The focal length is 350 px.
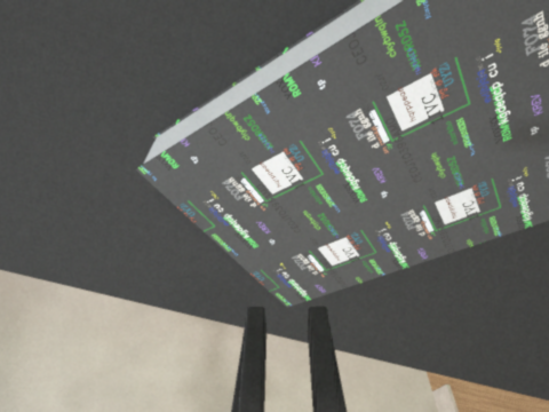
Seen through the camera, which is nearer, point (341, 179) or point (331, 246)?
point (341, 179)

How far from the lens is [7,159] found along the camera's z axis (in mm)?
236

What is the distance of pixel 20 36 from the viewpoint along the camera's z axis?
18.3 centimetres

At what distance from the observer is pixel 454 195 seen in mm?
203

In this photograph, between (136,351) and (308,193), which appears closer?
(308,193)

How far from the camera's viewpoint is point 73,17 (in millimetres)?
177

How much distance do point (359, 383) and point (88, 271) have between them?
57.8 cm

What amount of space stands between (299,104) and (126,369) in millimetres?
533

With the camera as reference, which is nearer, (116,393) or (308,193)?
(308,193)

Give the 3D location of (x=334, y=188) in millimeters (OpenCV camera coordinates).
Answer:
(35, -10, 202)

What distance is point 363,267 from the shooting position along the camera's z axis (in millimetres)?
249

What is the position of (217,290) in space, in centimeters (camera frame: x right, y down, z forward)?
(-5.3, 8.0, 33.2)

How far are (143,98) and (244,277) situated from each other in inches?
6.99

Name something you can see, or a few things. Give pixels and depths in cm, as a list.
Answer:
- book [407, 137]: 17.9 cm

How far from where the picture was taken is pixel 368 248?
0.773ft

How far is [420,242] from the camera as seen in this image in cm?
23.0

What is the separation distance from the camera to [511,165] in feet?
0.62

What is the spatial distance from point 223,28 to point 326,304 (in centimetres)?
26.2
